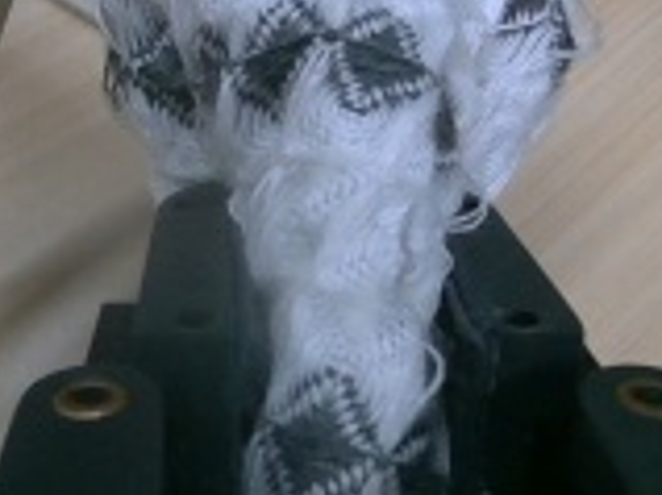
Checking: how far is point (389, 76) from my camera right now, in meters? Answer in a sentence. The distance between the lens and point (389, 76) is 0.081 meters.
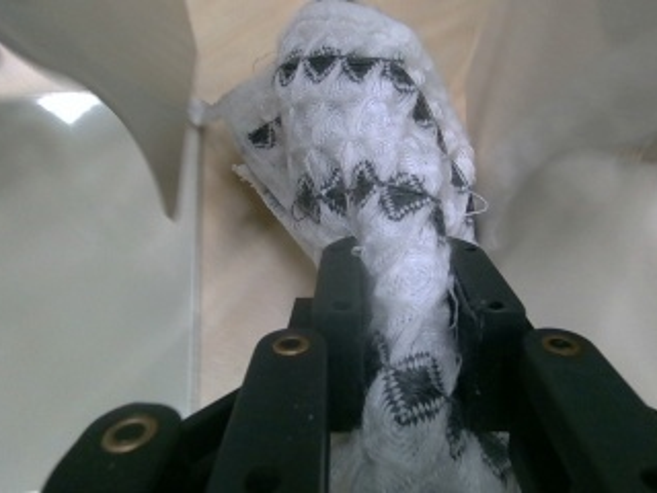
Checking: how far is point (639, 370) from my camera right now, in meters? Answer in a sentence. The distance between the lens and point (639, 370) is 0.135 meters.
